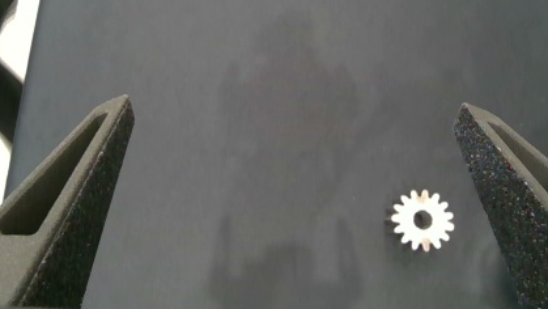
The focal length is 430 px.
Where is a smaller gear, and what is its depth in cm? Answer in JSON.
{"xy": [423, 223], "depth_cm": 38.6}
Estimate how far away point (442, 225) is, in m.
0.381
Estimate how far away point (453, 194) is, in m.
0.390
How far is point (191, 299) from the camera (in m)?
0.382
